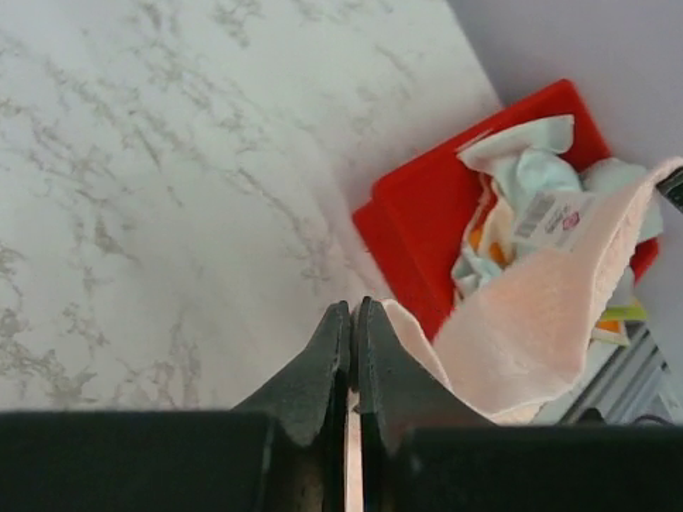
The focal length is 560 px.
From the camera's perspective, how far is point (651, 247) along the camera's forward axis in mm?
776

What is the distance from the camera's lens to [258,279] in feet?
1.72

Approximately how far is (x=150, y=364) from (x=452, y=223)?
38.6 cm

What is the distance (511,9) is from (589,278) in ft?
2.38

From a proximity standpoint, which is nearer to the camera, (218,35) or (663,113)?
(218,35)

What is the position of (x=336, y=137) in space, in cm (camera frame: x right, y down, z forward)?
(-0.5, -13.3, 61.9)

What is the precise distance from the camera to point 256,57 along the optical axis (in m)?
0.59

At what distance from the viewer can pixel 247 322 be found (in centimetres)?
50.9

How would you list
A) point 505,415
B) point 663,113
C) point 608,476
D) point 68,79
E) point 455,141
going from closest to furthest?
point 608,476
point 505,415
point 68,79
point 455,141
point 663,113

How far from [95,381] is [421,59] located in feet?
1.82

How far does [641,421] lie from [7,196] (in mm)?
833

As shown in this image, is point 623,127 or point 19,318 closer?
point 19,318

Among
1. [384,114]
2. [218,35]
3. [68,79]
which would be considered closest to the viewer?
[68,79]

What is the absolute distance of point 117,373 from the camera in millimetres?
441

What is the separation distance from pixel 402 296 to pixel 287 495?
55.1 cm

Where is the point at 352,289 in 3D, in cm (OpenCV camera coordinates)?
(1.2, 3.5, 57.9)

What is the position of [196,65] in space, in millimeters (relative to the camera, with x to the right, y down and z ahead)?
(-143, -189, 547)

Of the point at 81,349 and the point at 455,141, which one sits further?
the point at 455,141

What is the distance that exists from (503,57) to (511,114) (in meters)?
0.21

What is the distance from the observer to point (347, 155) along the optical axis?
0.62 metres

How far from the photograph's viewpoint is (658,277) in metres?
0.81

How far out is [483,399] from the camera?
196 millimetres

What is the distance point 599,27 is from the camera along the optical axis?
0.73m
